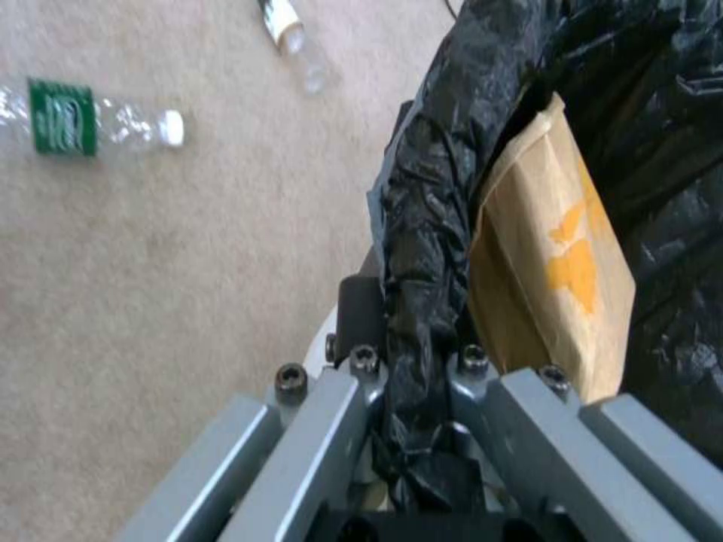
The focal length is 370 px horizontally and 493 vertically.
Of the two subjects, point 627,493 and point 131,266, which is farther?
point 131,266

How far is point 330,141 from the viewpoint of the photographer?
62.0 cm

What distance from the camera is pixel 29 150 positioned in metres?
0.398

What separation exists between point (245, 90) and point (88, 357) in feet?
1.178

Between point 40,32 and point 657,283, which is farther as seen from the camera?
point 40,32

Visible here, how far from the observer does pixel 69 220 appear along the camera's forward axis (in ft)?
1.286

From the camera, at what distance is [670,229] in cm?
18.0

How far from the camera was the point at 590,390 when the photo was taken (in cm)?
11.6

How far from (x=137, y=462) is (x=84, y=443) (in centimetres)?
4.7

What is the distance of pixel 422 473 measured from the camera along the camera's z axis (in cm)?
8.8

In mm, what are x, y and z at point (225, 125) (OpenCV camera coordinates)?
(-198, -159, 531)

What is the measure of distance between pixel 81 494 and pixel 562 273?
40.2 centimetres

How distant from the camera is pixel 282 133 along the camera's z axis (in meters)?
0.576

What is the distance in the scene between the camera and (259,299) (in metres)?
0.467

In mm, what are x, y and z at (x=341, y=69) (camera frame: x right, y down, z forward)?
(-39, -289, 700)

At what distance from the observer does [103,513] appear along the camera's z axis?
1.062 ft

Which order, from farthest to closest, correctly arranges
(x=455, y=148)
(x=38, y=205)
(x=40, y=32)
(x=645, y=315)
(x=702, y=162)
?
(x=40, y=32) → (x=38, y=205) → (x=645, y=315) → (x=702, y=162) → (x=455, y=148)

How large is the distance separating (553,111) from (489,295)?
0.054 m

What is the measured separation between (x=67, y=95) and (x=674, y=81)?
0.496 metres

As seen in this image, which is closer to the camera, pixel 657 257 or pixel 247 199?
pixel 657 257

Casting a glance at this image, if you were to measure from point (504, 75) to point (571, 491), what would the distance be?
8.2cm

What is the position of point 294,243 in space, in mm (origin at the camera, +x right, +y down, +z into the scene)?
(-95, -29, 520)

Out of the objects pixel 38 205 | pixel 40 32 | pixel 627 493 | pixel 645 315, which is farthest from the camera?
pixel 40 32
